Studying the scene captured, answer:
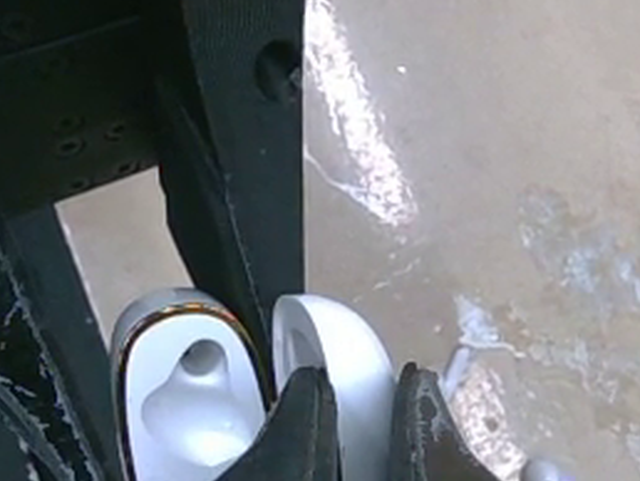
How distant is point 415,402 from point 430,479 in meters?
0.027

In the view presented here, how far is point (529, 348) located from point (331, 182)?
0.106 metres

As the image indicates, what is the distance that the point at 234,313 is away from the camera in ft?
0.521

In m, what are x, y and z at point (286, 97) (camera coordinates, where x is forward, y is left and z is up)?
(0.149, 0.005, 0.022)

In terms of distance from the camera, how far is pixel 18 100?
162 mm

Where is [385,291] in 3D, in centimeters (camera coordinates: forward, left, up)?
(39.6, -2.7, -2.1)

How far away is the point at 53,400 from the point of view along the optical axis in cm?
14.7

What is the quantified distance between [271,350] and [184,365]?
14mm

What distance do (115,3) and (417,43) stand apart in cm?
28.2

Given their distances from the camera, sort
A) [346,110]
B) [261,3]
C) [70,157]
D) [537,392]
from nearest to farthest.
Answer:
[261,3] → [70,157] → [537,392] → [346,110]

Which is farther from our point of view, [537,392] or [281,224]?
[537,392]

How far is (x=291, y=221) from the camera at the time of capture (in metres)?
0.156

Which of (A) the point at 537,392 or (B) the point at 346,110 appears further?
(B) the point at 346,110

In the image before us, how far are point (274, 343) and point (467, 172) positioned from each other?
26.4cm

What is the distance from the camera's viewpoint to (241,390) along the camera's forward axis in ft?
0.509

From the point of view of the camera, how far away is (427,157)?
1.343 ft

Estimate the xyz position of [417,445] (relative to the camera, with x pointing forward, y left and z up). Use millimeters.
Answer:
(105, -11, -22)

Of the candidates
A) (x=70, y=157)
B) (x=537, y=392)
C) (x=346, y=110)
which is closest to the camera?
(x=70, y=157)

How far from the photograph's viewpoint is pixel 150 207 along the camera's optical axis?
40.5 cm

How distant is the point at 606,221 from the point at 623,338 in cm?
4.9

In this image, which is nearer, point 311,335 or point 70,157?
point 311,335

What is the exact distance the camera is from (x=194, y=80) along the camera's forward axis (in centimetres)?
14.2

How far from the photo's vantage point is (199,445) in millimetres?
154
